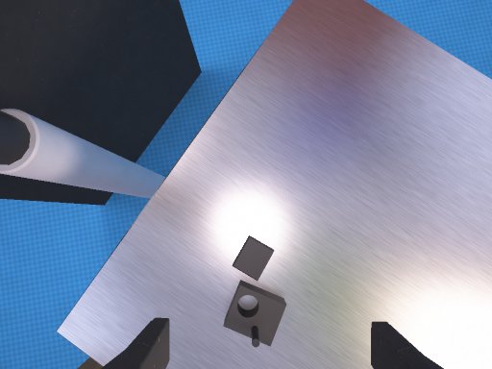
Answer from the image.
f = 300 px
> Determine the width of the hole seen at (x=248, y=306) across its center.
2.7 centimeters
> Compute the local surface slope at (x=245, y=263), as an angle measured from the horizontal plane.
0 deg
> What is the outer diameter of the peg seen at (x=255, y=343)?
0.9 centimeters
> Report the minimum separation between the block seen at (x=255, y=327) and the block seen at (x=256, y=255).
1.1 centimeters
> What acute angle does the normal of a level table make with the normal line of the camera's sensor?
6 deg
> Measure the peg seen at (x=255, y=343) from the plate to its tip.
3.9 centimeters
